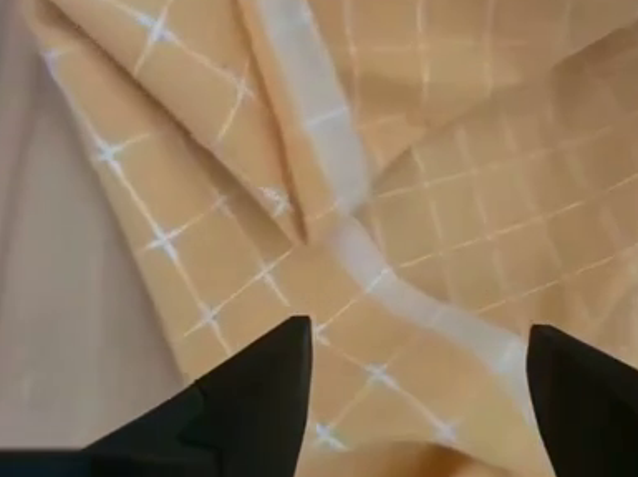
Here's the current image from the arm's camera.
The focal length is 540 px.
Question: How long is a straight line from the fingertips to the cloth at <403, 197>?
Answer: Looks like 14.9 cm.

